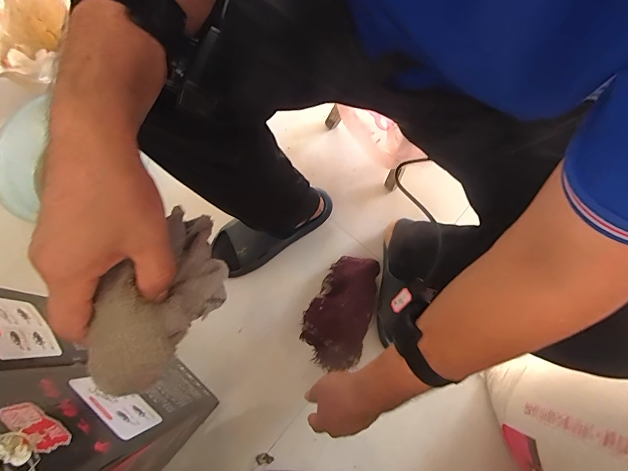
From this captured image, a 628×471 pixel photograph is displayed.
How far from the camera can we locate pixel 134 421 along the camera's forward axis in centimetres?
38.8

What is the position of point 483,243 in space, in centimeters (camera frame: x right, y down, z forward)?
(22.5, 1.1, 47.6)

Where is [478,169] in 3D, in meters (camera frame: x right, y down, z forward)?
(0.208, -0.084, 0.453)

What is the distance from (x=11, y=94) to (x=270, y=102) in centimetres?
78.8

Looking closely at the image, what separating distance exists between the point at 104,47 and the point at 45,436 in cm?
28.6

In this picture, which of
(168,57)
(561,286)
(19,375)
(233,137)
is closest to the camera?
(561,286)

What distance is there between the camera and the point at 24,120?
716mm

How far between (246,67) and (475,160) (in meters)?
0.31

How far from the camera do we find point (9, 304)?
0.43 m

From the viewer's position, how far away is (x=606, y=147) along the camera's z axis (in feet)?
0.65

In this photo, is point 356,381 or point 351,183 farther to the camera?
point 351,183

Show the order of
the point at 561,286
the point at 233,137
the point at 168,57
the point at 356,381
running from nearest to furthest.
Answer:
the point at 561,286
the point at 168,57
the point at 356,381
the point at 233,137

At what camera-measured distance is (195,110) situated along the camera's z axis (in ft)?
1.42

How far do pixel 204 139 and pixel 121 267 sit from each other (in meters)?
0.25

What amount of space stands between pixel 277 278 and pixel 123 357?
1.737ft

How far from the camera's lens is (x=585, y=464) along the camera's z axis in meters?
0.45

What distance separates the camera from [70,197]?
0.721 feet

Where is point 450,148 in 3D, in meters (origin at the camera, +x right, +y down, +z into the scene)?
(0.178, -0.113, 0.467)

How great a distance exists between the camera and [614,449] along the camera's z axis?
409 millimetres

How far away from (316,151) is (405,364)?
0.59 meters

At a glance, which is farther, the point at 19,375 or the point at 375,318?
the point at 375,318

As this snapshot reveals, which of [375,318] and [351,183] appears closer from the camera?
[375,318]

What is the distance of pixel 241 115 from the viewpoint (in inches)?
18.68
